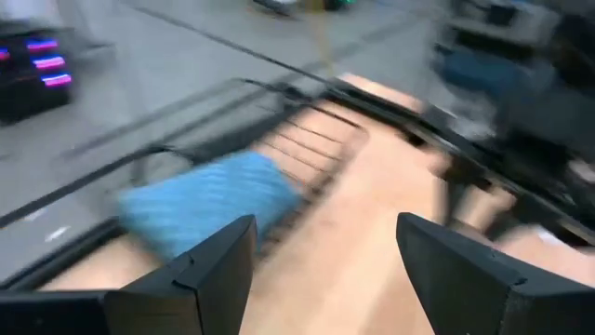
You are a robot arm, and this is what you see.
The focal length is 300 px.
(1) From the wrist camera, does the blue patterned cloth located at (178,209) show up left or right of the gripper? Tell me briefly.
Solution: Confirmed: left.
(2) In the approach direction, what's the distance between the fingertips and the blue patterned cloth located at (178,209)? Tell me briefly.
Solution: Roughly 18.3 centimetres ahead of the tips.
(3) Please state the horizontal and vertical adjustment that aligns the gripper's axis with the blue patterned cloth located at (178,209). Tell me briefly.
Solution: Move the gripper 13.7 centimetres left and 9.0 centimetres down.
